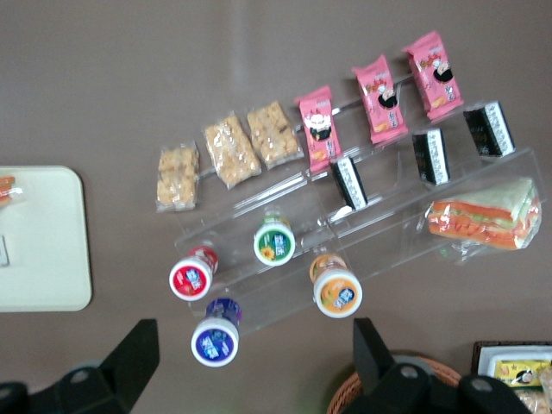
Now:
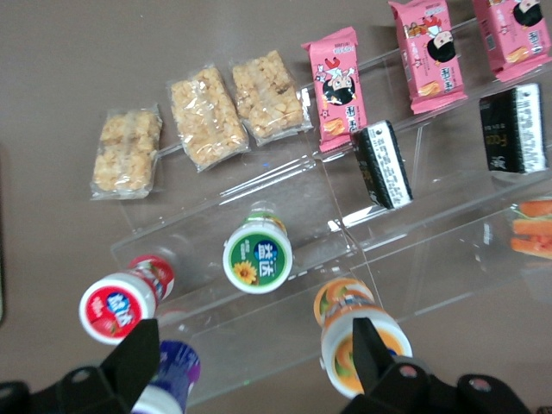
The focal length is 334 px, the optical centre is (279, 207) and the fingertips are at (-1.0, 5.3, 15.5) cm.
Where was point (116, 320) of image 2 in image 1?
[192, 286]
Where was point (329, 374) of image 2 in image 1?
[318, 304]
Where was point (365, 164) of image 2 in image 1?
[338, 183]
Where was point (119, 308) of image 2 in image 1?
[193, 278]
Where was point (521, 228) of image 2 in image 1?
[432, 218]
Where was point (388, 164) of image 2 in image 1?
[351, 183]
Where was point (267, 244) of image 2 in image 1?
[279, 236]
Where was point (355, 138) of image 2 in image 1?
[331, 167]
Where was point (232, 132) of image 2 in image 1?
[250, 162]
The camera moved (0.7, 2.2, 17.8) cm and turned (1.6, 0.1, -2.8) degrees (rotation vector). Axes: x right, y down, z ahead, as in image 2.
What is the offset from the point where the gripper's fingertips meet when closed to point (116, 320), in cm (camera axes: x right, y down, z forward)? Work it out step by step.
In image 1: (192, 286)
Lens distortion: small
Corrected for the turn = (192, 286) rotated by (-1.6, -0.1, 2.8) degrees = (187, 292)
Shift in x = 187 - 116 = 71 px
Pixels from centre = 187 - 279 = -92 px
Depth = (focal length × move right - pixels from centre × move ahead) / shift = (334 × 0.7 - (-92) × 17.8) / 71 = (233.8 - (-1637.6)) / 71 = 1871.4 / 71 = 26.4 cm
Right of the camera ≈ -13.0 cm
Down from the camera ≈ 9.0 cm
Offset = (right, down, depth) - fingertips = (-13.0, 9.0, 26.4) - (-1.0, 5.3, 15.5) = (-12.0, 3.7, 10.9) cm
Between the fingers? no
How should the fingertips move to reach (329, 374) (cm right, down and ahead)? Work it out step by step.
In image 1: (318, 304)
Lens distortion: small
Corrected for the turn = (318, 304) rotated by (-1.6, -0.1, 2.8) degrees = (313, 316)
Shift in y = 316 - 374 = -58 px
Pixels from centre = 316 - 207 = 109 px
Depth = (focal length × move down - pixels from centre × move ahead) / shift = (334 × 2.2 - 109 × 17.8) / (-58) = (734.8 - 1940.2) / (-58) = -1205.4 / (-58) = 20.8 cm
Right of the camera ≈ 3.1 cm
Down from the camera ≈ 10.6 cm
Offset = (right, down, depth) - fingertips = (3.1, 10.6, 20.8) - (-1.0, 5.3, 15.5) = (4.1, 5.3, 5.3) cm
Between the fingers? no
